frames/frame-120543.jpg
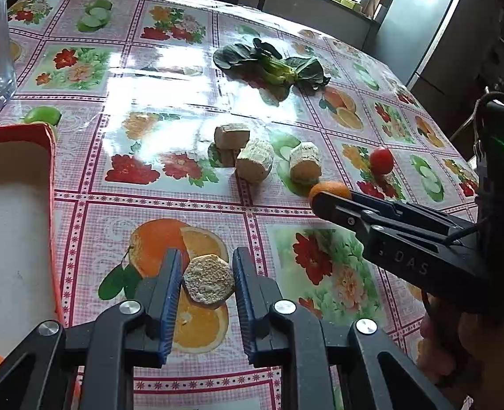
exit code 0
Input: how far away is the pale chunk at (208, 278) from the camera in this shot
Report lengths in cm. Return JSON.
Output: {"value_cm": 11.4}
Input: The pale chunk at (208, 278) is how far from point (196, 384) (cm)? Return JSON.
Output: {"value_cm": 7.1}
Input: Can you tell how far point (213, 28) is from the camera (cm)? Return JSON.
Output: {"value_cm": 35.8}
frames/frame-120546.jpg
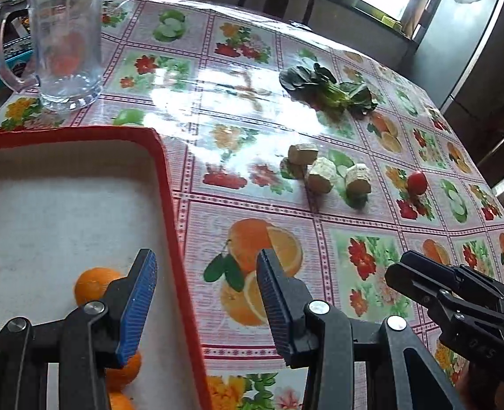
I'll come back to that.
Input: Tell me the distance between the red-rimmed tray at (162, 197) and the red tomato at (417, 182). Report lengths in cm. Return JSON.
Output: {"value_cm": 33.6}
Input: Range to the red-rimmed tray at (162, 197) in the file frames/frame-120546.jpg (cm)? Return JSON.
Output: {"value_cm": 19.7}
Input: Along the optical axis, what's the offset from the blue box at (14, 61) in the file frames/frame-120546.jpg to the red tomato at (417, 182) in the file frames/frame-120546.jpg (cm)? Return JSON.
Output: {"value_cm": 12.8}
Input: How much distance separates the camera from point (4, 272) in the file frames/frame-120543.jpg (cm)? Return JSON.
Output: {"value_cm": 11.1}
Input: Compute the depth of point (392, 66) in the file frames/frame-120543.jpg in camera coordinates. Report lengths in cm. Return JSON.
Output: {"value_cm": 135.5}
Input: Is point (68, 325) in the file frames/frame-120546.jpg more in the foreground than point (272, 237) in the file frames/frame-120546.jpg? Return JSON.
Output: {"value": true}
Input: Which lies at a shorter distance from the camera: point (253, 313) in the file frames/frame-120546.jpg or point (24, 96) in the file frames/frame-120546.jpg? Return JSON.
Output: {"value": "point (253, 313) in the file frames/frame-120546.jpg"}
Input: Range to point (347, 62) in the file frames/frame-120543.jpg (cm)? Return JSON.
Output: {"value_cm": 47.5}
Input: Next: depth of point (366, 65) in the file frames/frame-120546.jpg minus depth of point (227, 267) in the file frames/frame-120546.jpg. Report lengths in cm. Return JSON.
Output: {"value_cm": 31.5}
